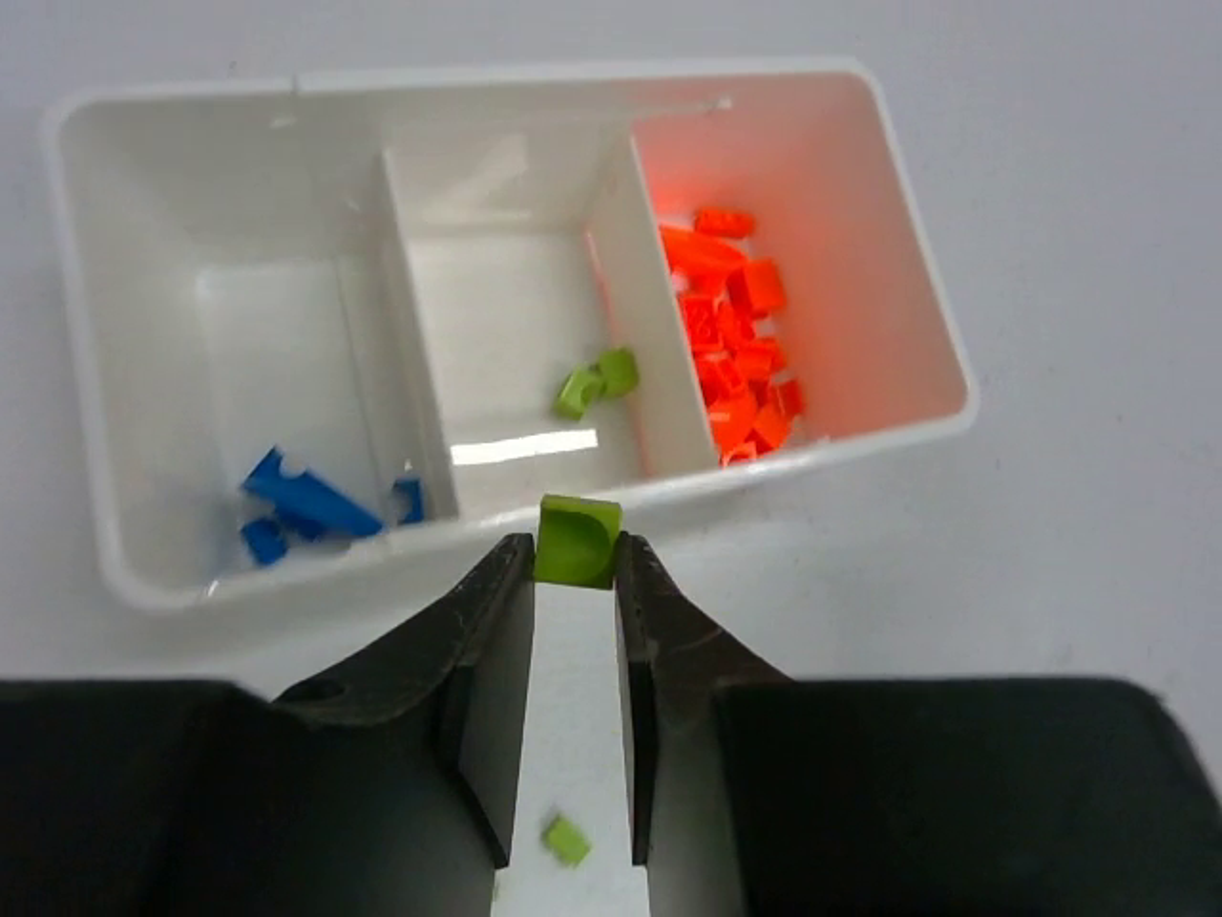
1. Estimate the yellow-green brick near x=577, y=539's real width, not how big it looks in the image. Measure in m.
approx. 0.015 meters
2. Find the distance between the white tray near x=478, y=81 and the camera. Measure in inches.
approx. 9.0 inches
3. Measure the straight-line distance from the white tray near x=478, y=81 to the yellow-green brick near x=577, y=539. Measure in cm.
approx. 16.1 centimeters
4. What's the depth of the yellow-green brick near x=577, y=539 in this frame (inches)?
approx. 5.6 inches
